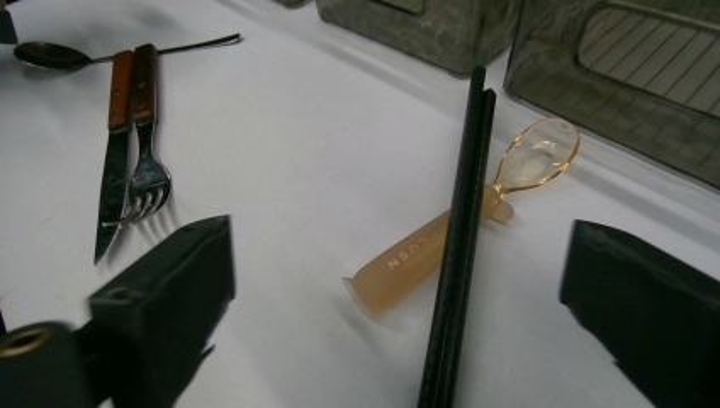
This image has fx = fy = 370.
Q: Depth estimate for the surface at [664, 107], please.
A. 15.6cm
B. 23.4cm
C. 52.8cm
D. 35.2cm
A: A
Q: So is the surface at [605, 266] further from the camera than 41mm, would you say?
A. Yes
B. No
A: A
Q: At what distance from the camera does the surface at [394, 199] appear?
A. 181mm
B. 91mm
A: A
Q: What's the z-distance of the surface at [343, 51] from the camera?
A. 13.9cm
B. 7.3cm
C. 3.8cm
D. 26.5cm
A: D
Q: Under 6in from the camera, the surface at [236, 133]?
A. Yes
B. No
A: B
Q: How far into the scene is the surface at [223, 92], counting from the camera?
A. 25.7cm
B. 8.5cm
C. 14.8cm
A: A
